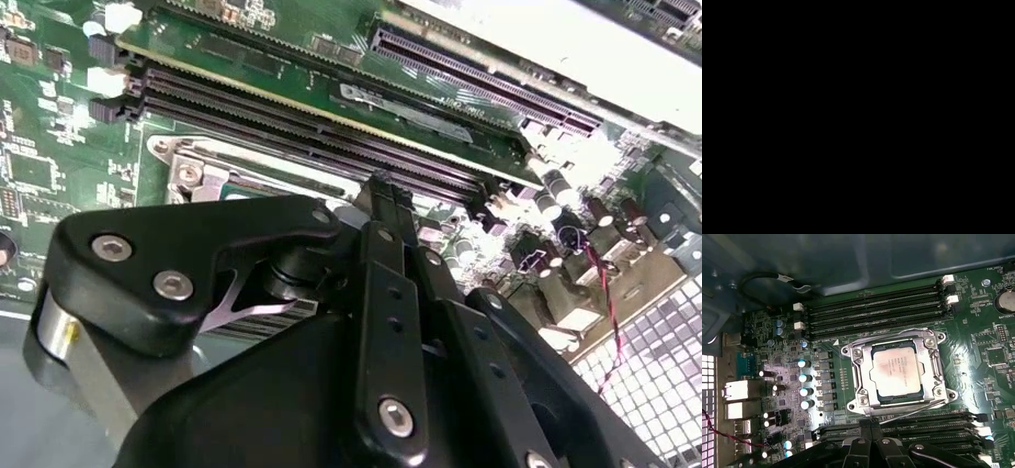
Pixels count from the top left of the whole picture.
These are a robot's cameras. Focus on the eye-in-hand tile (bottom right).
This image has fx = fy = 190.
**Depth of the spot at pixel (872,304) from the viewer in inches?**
About 7.9 inches.

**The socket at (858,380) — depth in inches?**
About 7.4 inches.

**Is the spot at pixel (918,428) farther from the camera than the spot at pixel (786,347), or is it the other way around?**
The spot at pixel (786,347).

